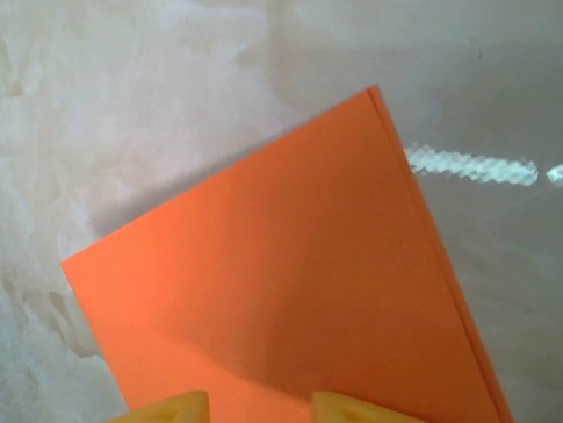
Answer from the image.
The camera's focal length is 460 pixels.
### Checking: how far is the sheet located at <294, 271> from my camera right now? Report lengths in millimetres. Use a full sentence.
Seen from the camera, the sheet located at <294, 271> lies at a depth of 86 millimetres.

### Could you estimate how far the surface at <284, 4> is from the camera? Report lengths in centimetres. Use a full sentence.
The depth of the surface at <284, 4> is 8.3 centimetres.

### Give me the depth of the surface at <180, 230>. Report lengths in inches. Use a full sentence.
The surface at <180, 230> sits 4.0 inches from the camera.

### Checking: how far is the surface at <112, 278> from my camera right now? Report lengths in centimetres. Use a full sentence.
The distance between the lens and the surface at <112, 278> is 12.0 centimetres.

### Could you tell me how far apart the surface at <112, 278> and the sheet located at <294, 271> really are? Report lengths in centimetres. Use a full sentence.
In the real scene, the surface at <112, 278> and the sheet located at <294, 271> are separated by 5.9 centimetres, point to point.

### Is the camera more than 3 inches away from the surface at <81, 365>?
Yes.

